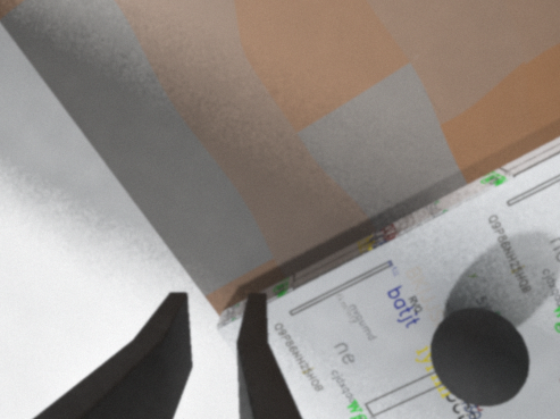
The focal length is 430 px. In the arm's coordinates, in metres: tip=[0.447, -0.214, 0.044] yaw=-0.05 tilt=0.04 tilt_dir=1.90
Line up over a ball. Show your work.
Ball: at (479, 357)
Spot straight below the gripper: (262, 214)
Offset right in the picture ≈ 0.091 m
Offset up in the picture ≈ -0.039 m
Picture right, in the arm's axes = (cos(yaw), sin(yaw)) = (cos(-0.05), sin(-0.05)) = (0.999, -0.050)
Picture up, in the arm's axes = (-sin(yaw), cos(yaw)) = (0.050, 0.999)
Move = offset right * picture right + offset up * picture up = 0.091 * (0.999, -0.050) + (-0.039) * (0.050, 0.999) = (0.089, -0.044) m
New position = tip + move = (0.447, -0.214) + (0.089, -0.044) = (0.536, -0.258) m
Distance to move = sqrt(0.089^2 + (-0.044)^2) = 0.099 m
Lined up already (within 0.02 m)? 0.099 >= 0.02, so no
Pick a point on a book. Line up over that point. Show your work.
Book: at (527, 258)
Spot straight below the gripper: (262, 214)
Offset right in the picture ≈ 0.123 m
Offset up in the picture ≈ -0.013 m
Picture right, in the arm's axes = (cos(yaw), sin(yaw)) = (cos(-0.05), sin(-0.05)) = (0.999, -0.050)
Picture up, in the arm's axes = (-sin(yaw), cos(yaw)) = (0.050, 0.999)
Move = offset right * picture right + offset up * picture up = 0.123 * (0.999, -0.050) + (-0.013) * (0.050, 0.999) = (0.122, -0.019) m
New position = tip + move = (0.447, -0.214) + (0.122, -0.019) = (0.569, -0.233) m
Distance to move = sqrt(0.122^2 + (-0.019)^2) = 0.123 m
Lined up already (within 0.02 m)? 0.123 >= 0.02, so no
